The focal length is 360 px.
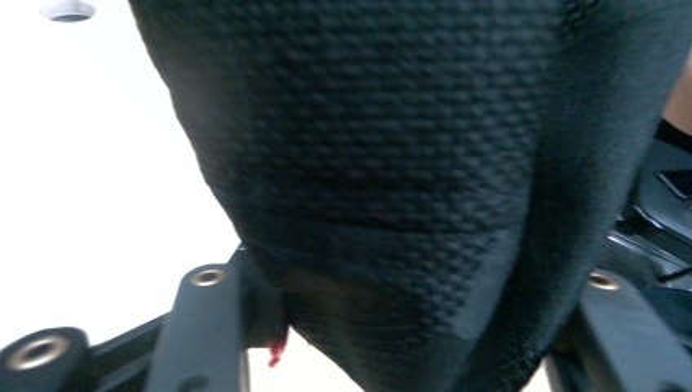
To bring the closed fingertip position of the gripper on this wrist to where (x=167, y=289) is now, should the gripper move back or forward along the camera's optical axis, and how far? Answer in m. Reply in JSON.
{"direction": "forward", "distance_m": 0.127}

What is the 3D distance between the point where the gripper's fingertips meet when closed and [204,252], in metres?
0.210

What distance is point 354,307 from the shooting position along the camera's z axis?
65mm

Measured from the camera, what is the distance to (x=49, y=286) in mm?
199

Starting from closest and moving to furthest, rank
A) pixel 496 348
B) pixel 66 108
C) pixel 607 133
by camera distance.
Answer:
1. pixel 607 133
2. pixel 496 348
3. pixel 66 108

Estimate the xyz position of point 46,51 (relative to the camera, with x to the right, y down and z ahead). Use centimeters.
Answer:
(-28.1, -13.6, 33.0)

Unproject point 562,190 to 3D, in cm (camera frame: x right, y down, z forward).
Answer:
(3.4, -0.1, 5.5)

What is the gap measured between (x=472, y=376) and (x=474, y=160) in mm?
49

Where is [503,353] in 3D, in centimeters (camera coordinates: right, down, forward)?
(3.1, 3.1, 7.0)

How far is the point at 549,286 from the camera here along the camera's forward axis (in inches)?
2.42

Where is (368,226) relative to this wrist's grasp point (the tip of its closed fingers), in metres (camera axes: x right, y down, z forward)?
(-0.006, -0.003, -0.057)

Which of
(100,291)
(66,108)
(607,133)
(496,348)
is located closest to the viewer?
(607,133)

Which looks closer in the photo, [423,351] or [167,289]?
[423,351]

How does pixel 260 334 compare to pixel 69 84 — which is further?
pixel 69 84

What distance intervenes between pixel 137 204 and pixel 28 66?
0.556 feet

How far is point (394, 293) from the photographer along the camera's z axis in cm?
6.0

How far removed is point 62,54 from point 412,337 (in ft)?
1.410

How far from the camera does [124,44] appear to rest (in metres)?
0.414

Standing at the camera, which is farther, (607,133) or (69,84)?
(69,84)

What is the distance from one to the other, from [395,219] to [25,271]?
23.7cm

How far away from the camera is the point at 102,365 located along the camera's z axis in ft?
0.199

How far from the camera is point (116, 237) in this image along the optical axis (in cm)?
24.3

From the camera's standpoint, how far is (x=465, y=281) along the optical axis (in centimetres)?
5.9

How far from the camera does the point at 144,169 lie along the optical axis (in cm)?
30.1

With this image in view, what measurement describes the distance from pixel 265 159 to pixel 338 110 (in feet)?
0.047

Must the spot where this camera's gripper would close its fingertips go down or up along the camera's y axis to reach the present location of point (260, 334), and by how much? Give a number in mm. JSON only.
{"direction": "down", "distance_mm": 22}
